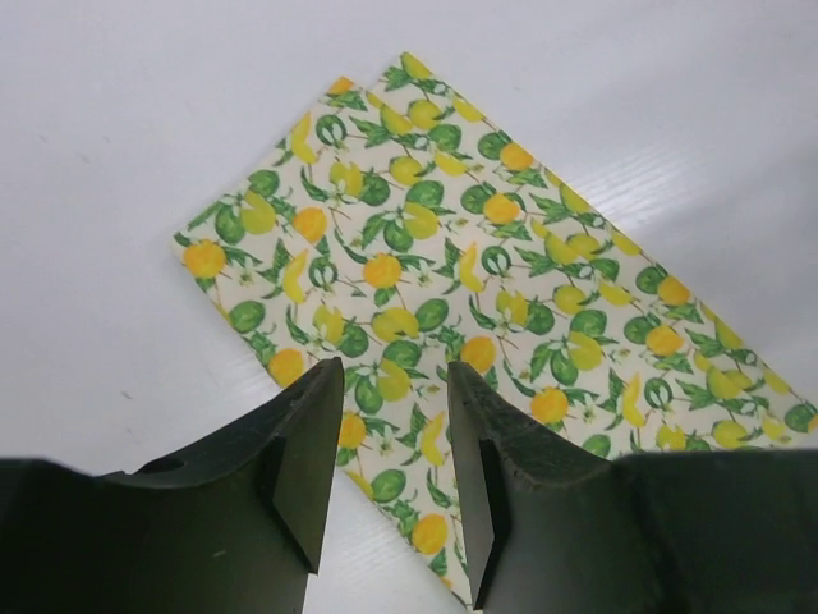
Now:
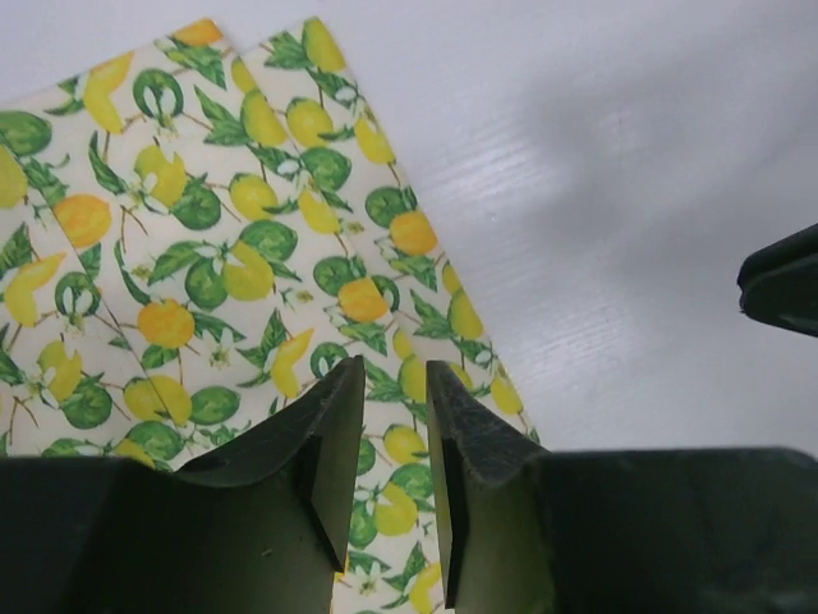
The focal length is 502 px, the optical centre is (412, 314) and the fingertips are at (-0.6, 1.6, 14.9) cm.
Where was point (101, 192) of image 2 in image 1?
[315, 203]
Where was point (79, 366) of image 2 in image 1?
[340, 315]
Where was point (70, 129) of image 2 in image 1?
[288, 170]
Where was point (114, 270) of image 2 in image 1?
[338, 248]
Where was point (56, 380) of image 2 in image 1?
[329, 331]
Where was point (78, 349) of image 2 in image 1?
[335, 305]
